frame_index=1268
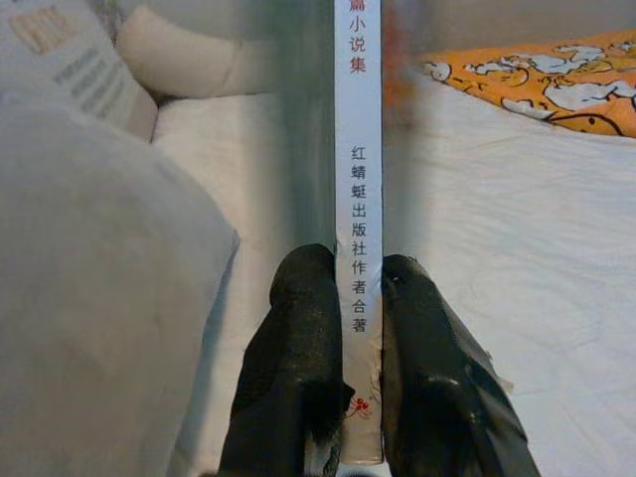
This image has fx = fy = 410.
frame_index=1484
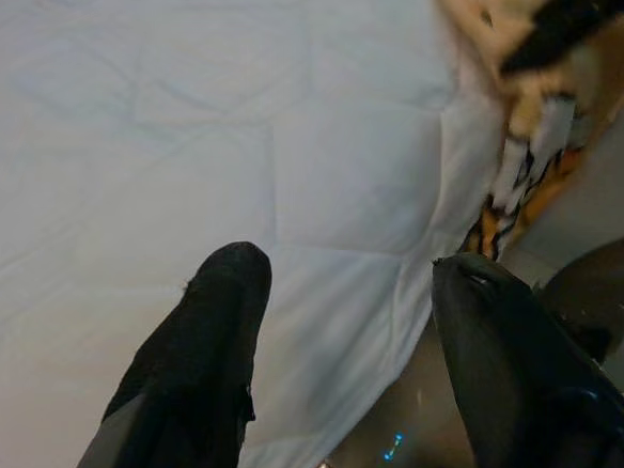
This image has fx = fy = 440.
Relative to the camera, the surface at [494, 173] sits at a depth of 31.6 cm.
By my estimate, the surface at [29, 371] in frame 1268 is 17.6 cm from the camera.
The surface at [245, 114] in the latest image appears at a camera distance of 26.9 cm.
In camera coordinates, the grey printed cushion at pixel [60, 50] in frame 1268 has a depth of 54.5 cm.
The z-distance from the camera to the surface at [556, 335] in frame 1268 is 35.8 cm.
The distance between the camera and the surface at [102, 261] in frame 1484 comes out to 23.3 cm.
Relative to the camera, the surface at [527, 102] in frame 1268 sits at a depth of 81.1 cm.
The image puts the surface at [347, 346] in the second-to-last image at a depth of 8.1 cm.
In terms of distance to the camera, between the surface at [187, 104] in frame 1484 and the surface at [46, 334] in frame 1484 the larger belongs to the surface at [187, 104] in frame 1484.
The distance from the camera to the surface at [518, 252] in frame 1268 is 45.5 cm.
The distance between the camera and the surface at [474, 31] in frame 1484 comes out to 29.1 cm.
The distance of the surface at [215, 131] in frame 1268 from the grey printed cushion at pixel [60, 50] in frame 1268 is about 30.1 cm.
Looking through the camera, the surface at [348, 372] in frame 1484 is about 25.9 cm away.
